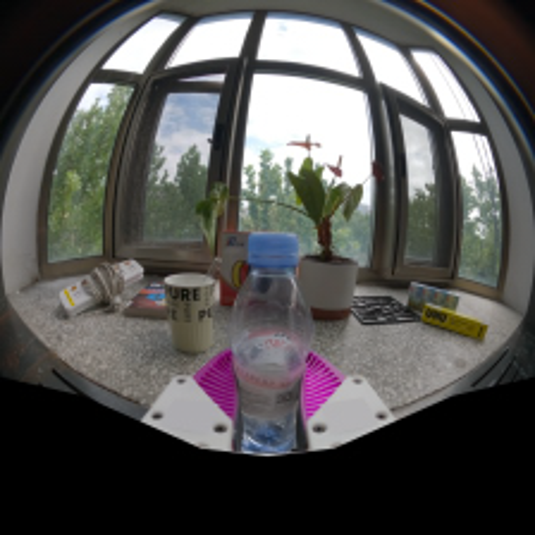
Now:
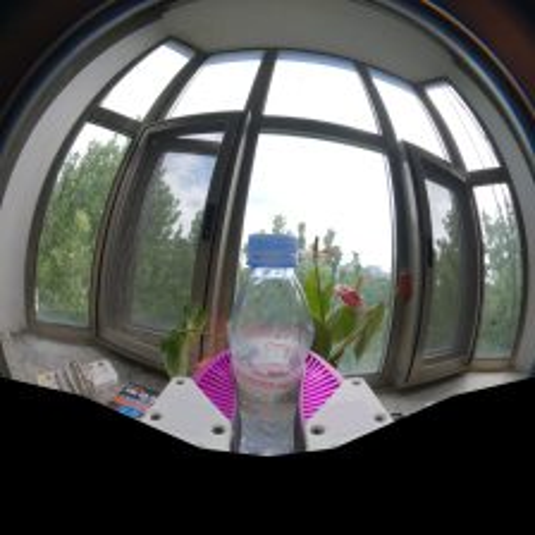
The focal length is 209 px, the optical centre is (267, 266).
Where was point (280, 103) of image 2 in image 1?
[272, 50]
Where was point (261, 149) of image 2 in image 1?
[256, 87]
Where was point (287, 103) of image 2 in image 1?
[279, 49]
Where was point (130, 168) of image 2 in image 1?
[137, 110]
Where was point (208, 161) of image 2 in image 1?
[212, 97]
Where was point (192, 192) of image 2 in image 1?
[197, 124]
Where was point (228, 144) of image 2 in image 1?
[229, 83]
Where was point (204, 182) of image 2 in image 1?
[210, 114]
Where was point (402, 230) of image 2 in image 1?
[379, 150]
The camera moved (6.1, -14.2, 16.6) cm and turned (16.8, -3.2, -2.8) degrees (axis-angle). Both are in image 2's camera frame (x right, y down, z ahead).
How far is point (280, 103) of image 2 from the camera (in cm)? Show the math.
Same point in image 1: (272, 50)
Lens distortion: too large to triangulate
Depth by eye ≈ 86.2 cm
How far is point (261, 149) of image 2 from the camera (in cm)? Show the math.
Same point in image 1: (256, 87)
Lens distortion: too large to triangulate
Depth by eye ≈ 82.5 cm
